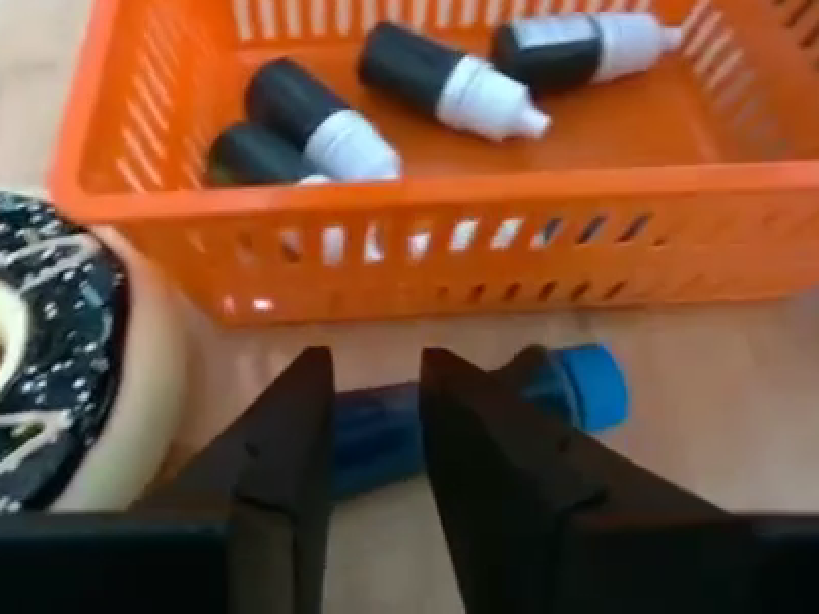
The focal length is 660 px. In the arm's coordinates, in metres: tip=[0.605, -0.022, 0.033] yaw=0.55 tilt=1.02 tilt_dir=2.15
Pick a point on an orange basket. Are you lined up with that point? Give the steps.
Orange basket: pixel (724, 175)
Where the gripper would land if lowered vertically: (371, 401)
Gap right in the picture ≈ 0.048 m
Gap up in the picture ≈ 0.012 m
Picture right, in the arm's axes = (cos(yaw), sin(yaw)) = (cos(0.55), sin(0.55)) = (0.853, 0.523)
Picture up, in the arm's axes = (-sin(yaw), cos(yaw)) = (-0.523, 0.853)
Move = gap right · picture right + gap up · picture up = 0.048 · (0.853, 0.523) + 0.012 · (-0.523, 0.853) = (0.035, 0.035) m
New position = tip + move = (0.605, -0.022) + (0.035, 0.035) = (0.640, 0.013) m
Length of the move = √(0.035² + 0.035²) = 0.049 m
Lined up (within 0.02 m)? 0.049 ≥ 0.02, so no
